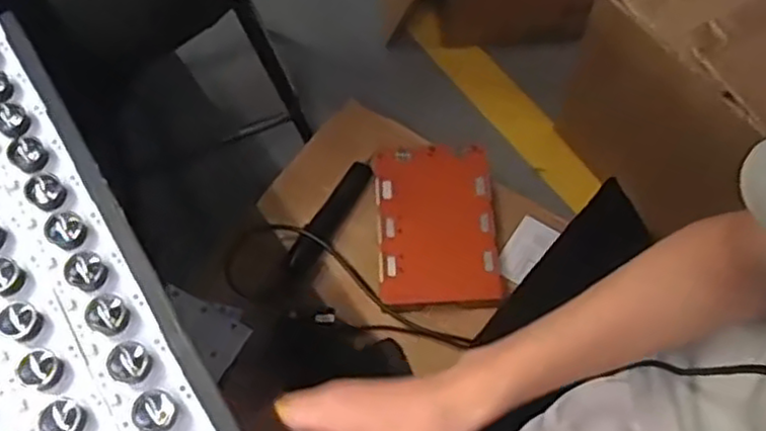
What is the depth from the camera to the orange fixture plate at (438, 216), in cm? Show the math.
Edge pixels: (438, 145), (438, 304)
Physical span parallel to the image plane ~ 23.3 cm
Span in the image = 304 - 145 = 159 px
Focal length ~ 710 px
Depth = focal length * physical span / span in the image = 710 * 23.3 / 159 = 104.0 cm
